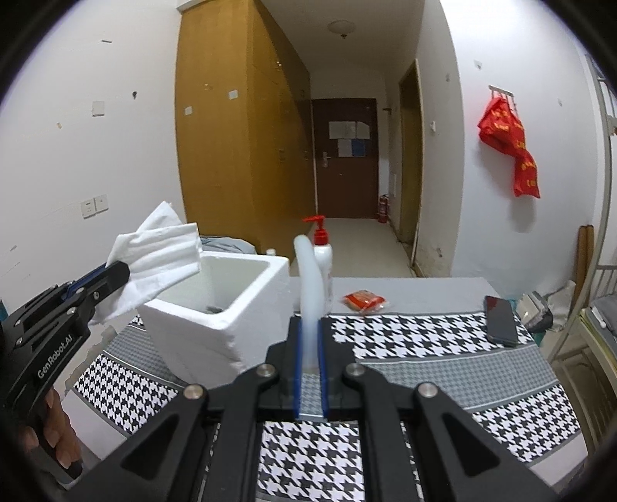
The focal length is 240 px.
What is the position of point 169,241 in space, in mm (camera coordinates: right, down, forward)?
(-110, -16, 164)

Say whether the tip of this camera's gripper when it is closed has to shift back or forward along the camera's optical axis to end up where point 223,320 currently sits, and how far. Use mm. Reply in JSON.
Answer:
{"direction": "forward", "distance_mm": 93}

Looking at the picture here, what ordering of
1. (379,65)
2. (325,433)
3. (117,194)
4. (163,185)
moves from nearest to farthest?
(325,433)
(117,194)
(163,185)
(379,65)

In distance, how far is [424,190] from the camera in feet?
5.995

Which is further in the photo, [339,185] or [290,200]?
[339,185]

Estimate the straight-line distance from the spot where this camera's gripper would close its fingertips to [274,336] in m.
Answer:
0.206

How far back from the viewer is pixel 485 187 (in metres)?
1.044

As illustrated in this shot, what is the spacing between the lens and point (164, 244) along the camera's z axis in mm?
161

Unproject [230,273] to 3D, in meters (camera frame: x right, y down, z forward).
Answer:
(-0.132, 0.019, 0.384)

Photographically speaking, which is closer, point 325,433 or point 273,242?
point 325,433

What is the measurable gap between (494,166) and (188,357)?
5.213 ft

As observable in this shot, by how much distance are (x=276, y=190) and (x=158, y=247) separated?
182.8cm

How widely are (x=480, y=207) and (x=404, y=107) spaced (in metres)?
1.774

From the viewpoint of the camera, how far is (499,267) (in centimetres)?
121.3

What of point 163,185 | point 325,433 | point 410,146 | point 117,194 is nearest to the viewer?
point 325,433

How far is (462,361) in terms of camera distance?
1.045 ft

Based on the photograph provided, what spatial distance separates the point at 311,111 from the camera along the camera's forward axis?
326.9cm

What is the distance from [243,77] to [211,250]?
3.781 ft

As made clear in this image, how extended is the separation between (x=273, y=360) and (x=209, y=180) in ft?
5.287

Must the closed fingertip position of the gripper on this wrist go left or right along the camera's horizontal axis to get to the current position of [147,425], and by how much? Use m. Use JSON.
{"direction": "left", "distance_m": 0.047}

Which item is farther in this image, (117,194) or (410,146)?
(410,146)

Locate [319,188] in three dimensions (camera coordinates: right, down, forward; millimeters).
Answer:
(177, -1245, 3822)

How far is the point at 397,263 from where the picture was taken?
2328 mm

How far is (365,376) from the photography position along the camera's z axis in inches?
2.79

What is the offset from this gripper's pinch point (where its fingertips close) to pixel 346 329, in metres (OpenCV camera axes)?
(0.070, 0.090, 0.306)

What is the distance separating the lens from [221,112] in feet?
4.007

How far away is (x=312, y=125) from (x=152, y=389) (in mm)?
3927
